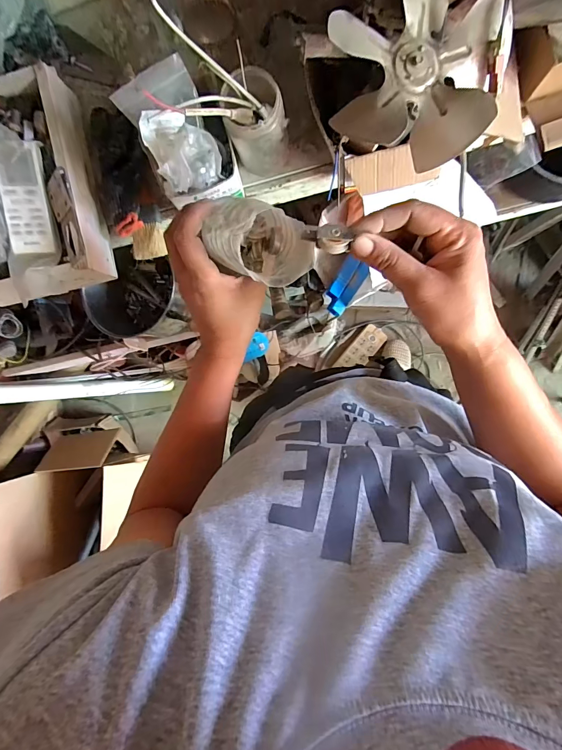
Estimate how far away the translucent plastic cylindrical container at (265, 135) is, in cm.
40.9
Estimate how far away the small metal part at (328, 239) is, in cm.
26.9
